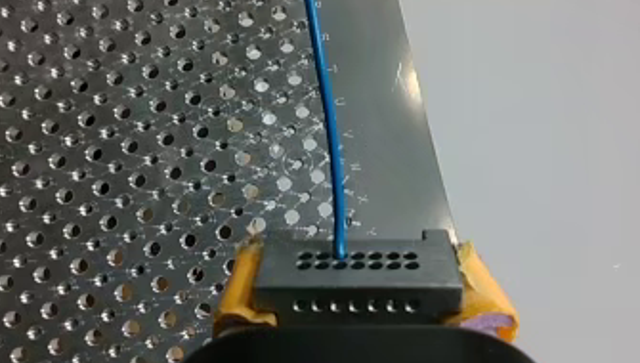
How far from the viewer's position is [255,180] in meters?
0.333

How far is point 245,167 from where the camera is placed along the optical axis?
334 millimetres

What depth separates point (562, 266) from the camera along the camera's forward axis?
0.349 m

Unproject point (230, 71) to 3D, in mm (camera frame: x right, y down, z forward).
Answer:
(-52, -64, 338)

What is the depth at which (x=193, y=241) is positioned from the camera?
33.3 cm

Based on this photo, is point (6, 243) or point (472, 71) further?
point (472, 71)

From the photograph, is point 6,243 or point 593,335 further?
point 593,335

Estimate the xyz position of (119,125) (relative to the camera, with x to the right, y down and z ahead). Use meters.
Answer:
(-0.113, -0.032, 0.333)

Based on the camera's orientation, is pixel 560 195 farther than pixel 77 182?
Yes

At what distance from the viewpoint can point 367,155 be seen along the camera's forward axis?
33.8 centimetres

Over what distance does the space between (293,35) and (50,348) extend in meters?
0.221

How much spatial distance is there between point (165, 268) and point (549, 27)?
273 millimetres

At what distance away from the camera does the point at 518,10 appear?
1.164 ft

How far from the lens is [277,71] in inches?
13.38

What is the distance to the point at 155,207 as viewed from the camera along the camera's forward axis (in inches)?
12.97

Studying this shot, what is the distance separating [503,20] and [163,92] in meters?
0.210

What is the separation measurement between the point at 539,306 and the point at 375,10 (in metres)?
0.206
